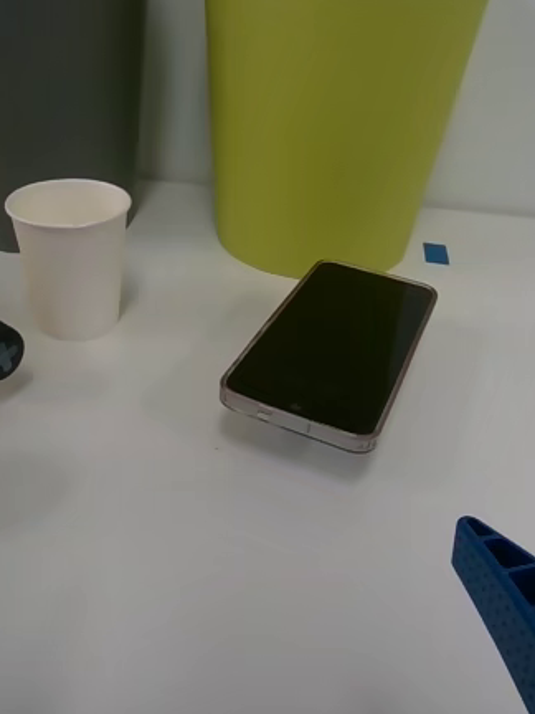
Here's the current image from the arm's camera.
(1) If I'm looking through this camera, how far away is the black phone at [329, 352]?
A. 34.4 cm
B. 74.3 cm
C. 50.6 cm
D. 109.1 cm
Solution: A
(2) Is the gray bin at [18, 57] farther from the camera than the surface at [365, 680], or is it the other way around?
A. the surface at [365, 680]
B. the gray bin at [18, 57]
Solution: B
(3) If I'm looking through this camera, how far away is the light green bin at [344, 81]?
A. 28.1 cm
B. 39.9 cm
Solution: B
(4) camera to the white paper cup at [71, 255] distance pls
A. 60.6 cm
B. 12.2 cm
C. 20.8 cm
D. 35.5 cm
Solution: D
(5) Q: distance between the surface at [144, 529] and the white paper cup at [71, 255]?
A. 29.4 cm
B. 16.1 cm
C. 8.8 cm
D. 4.8 cm
Solution: B
(6) what depth is the surface at [144, 529] at
A. 43.0 cm
B. 28.5 cm
Solution: B
